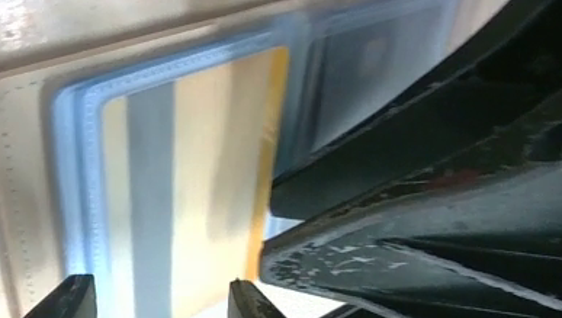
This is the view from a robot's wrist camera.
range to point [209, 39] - 15.8 cm
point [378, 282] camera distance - 16.8 cm
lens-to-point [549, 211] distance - 14.6 cm
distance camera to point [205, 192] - 18.4 cm
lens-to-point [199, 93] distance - 16.4 cm
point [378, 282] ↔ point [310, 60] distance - 6.6 cm
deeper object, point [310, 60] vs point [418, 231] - Point [310, 60]
